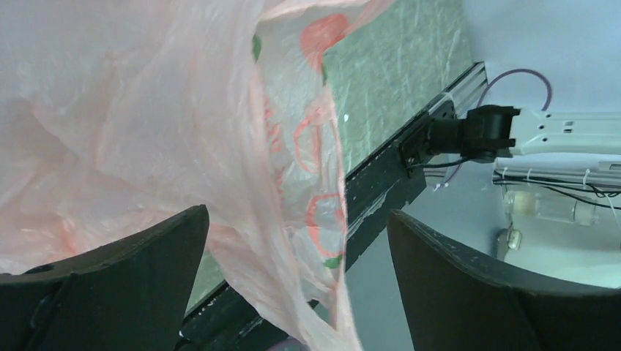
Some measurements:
Along the viewing direction, how far away is the point at (69, 26) (centimetres)? Use a full sentence.
The camera sees the point at (69, 26) at a depth of 17.1 cm.
If I'm looking through this camera, how far away is the point at (450, 317) (centimetres)? Use a full sentence.
The camera sees the point at (450, 317) at a depth of 8.4 cm.
From the camera's viewpoint, is the point at (427, 34) closer in than the point at (37, 25)? Answer yes or no.
no
Which of the point at (548, 33) or the point at (592, 271) is the shorter distance from the camera? Use a full sentence.
Depth-wise, of the point at (548, 33) and the point at (592, 271), the nearer is the point at (548, 33).
